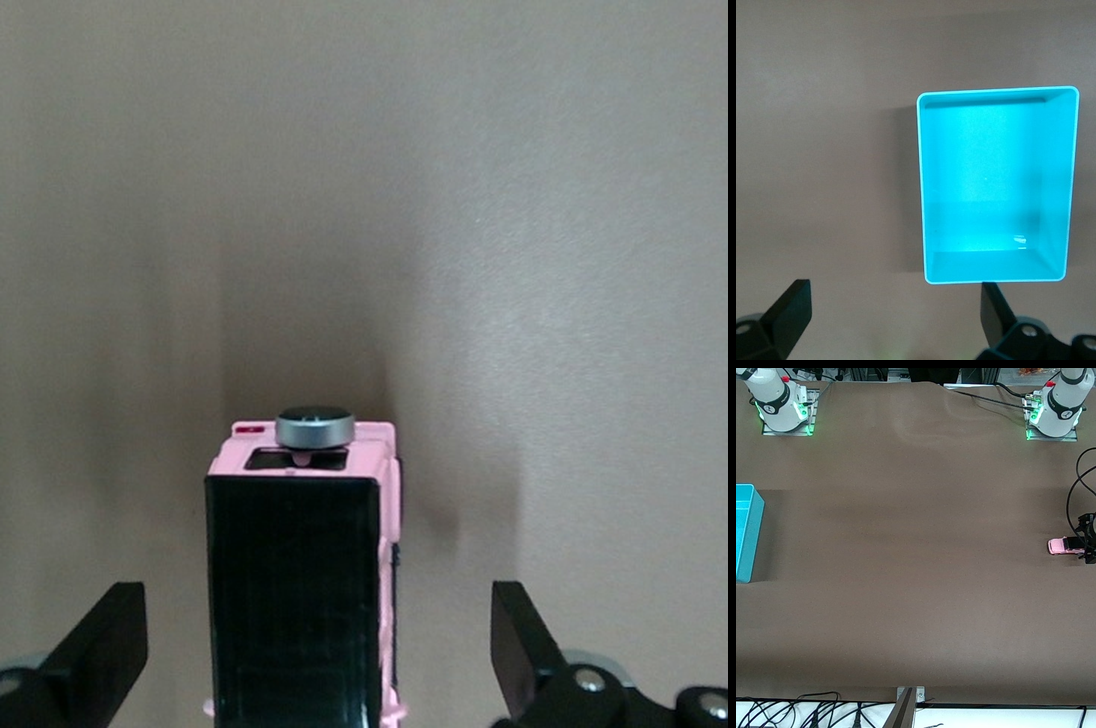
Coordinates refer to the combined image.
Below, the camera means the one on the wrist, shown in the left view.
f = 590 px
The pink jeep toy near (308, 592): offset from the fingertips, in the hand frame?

0.1cm to the left, 1.2cm up, 2.5cm back

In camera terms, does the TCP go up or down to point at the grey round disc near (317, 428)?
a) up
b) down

a) up

